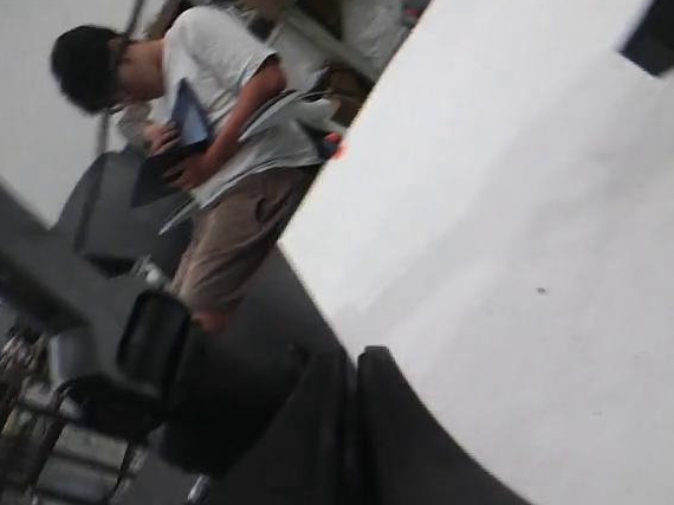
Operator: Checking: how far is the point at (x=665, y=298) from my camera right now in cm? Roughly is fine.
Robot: 25 cm.
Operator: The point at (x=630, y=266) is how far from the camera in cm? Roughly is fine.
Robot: 27 cm.
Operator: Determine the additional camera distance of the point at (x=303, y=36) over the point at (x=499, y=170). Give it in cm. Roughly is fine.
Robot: 131 cm.
